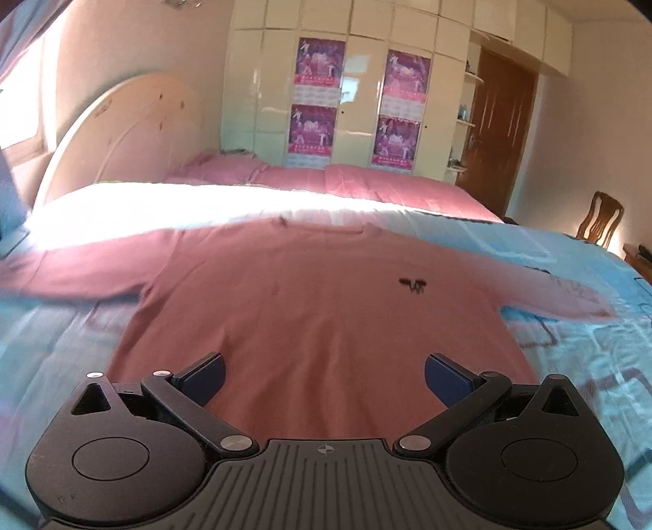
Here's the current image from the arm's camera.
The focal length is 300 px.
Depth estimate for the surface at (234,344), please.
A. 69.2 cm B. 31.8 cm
B. 31.8 cm
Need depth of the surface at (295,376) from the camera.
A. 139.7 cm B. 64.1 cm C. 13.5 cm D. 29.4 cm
D. 29.4 cm
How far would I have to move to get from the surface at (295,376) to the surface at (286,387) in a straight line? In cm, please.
1.7 cm
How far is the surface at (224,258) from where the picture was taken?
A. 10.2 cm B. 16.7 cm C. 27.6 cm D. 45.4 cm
D. 45.4 cm
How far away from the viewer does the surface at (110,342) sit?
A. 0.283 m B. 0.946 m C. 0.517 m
A. 0.283 m
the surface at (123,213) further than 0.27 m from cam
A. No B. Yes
B. Yes
